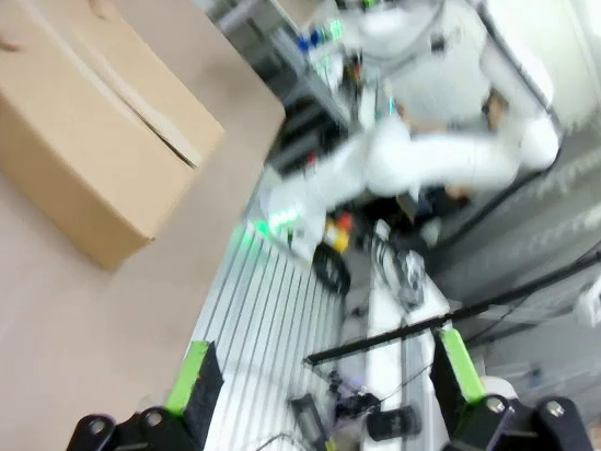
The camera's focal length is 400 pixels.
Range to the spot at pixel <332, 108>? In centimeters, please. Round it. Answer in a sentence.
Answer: Along the camera's viewing axis, the spot at pixel <332, 108> is 185 centimeters out.
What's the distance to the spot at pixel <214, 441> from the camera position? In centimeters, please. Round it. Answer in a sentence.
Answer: The estimated depth of the spot at pixel <214, 441> from the camera is 60 centimeters.
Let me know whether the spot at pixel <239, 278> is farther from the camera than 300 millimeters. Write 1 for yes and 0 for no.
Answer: 1
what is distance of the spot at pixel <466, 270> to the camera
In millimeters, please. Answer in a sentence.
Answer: The camera sees the spot at pixel <466, 270> at a depth of 3090 millimeters.
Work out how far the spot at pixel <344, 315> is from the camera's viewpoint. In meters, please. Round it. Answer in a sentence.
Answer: Seen from the camera, the spot at pixel <344, 315> lies at a depth of 1.12 meters.
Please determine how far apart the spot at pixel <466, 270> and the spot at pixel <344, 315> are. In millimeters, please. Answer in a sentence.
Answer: The distance separating the spot at pixel <466, 270> and the spot at pixel <344, 315> is roughly 2334 millimeters.
